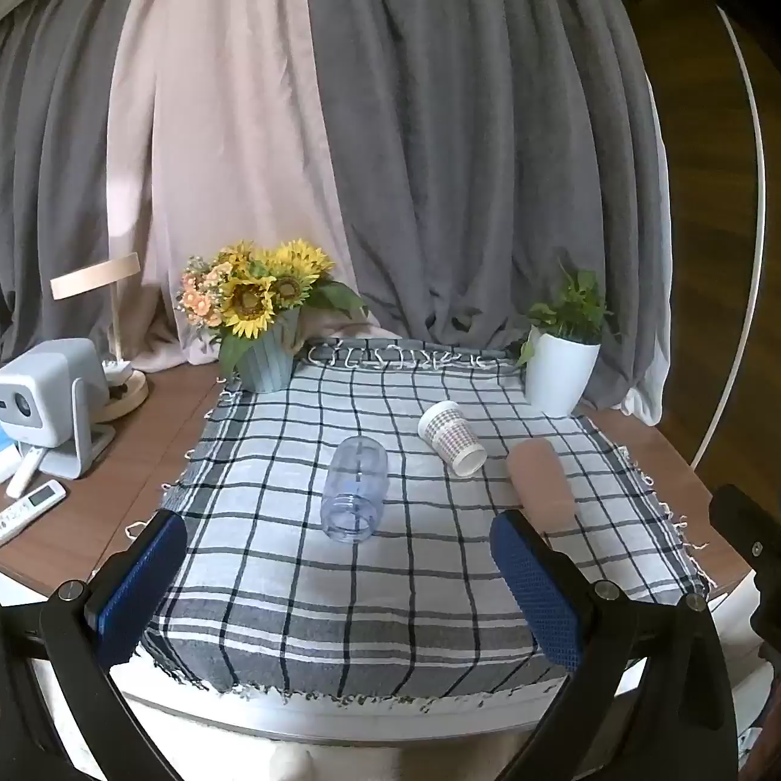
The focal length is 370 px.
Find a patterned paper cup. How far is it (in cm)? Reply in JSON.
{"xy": [451, 438], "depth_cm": 48.0}
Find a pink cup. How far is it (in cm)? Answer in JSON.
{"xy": [544, 484], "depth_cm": 38.9}
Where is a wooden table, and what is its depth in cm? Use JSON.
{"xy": [103, 481], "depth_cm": 46.9}
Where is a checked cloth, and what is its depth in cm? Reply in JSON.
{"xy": [343, 601], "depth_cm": 32.7}
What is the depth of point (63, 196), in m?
0.56
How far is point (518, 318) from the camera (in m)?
0.74
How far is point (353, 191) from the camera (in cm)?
63.6
